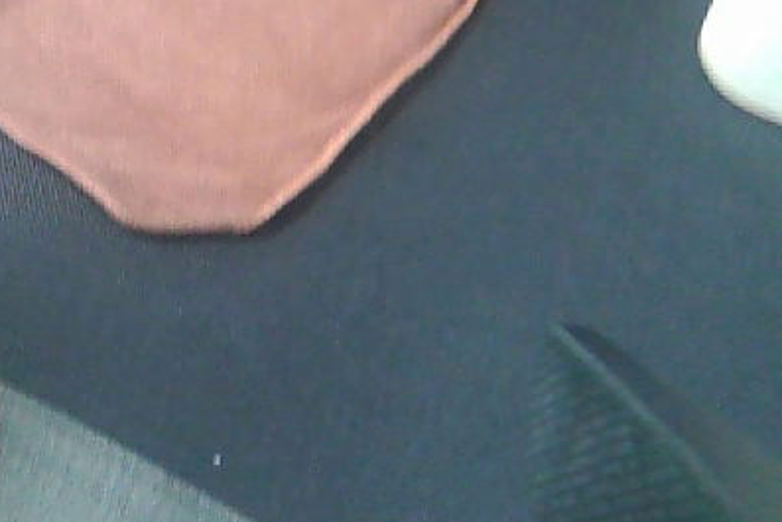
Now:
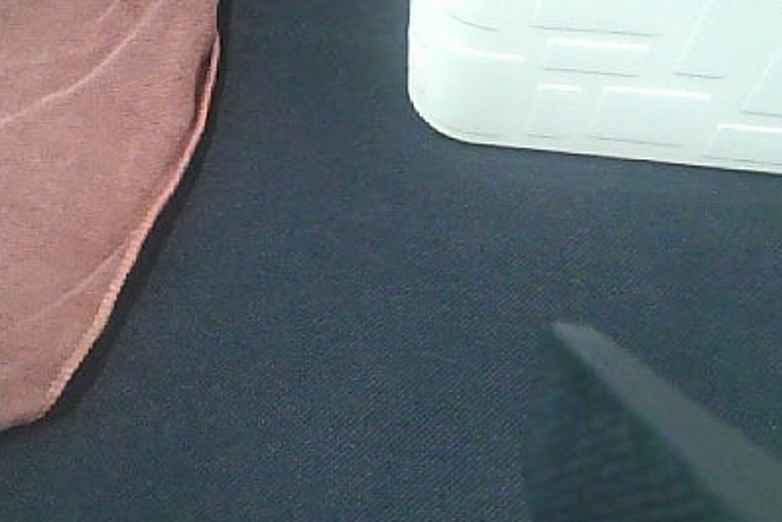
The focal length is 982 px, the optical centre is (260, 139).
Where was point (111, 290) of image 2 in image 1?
[338, 138]
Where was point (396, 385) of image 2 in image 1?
[591, 319]
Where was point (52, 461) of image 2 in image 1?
[244, 274]
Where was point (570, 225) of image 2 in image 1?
out of view
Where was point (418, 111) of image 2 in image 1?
[702, 60]
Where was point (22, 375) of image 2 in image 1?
[240, 188]
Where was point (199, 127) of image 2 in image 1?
[468, 7]
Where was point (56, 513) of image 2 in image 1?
[236, 319]
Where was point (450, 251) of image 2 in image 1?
[690, 209]
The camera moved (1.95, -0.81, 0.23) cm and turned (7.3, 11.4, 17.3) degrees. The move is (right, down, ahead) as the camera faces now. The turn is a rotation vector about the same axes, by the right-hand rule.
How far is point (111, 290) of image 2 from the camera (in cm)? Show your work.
Match in image 1: (338, 138)
Lens distortion: small
Corrected for the turn = (338, 138) rotated by (-7.3, -11.4, -17.3) degrees = (160, 269)
Disparity in x = 160 - 111 = 49 px
Pixels from centre = 160 - 260 = -100 px
Depth = (focal length * move right - pixels from centre * move ahead) / disparity = (982 * 1.95 - (-100) * 0.23) / 49 = (1914.9 - (-23)) / 49 = 1937.9 / 49 = 39.5 cm
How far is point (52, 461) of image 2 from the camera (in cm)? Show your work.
Match in image 1: (244, 274)
Lens distortion: small
Corrected for the turn = (244, 274) rotated by (-7.3, -11.4, -17.3) degrees = (108, 436)
Disparity in x = 108 - 52 = 56 px
Pixels from centre = 108 - 260 = -152 px
Depth = (focal length * move right - pixels from centre * move ahead) / disparity = (982 * 1.95 - (-152) * 0.23) / 56 = (1914.9 - (-34.96)) / 56 = 1949.86 / 56 = 34.8 cm
